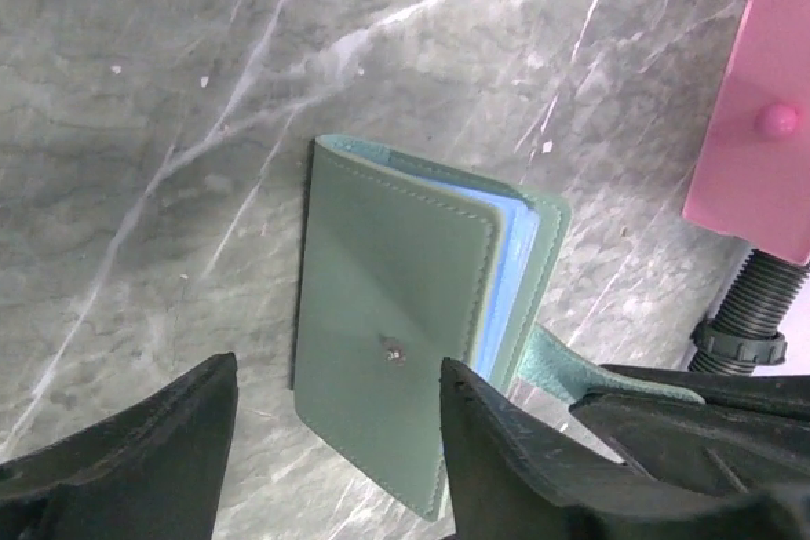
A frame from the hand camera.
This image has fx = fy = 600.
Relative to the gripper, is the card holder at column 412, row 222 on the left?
no
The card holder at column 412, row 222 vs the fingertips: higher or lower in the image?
higher
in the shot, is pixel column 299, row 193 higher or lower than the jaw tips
higher
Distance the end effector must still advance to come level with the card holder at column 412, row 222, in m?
0.039
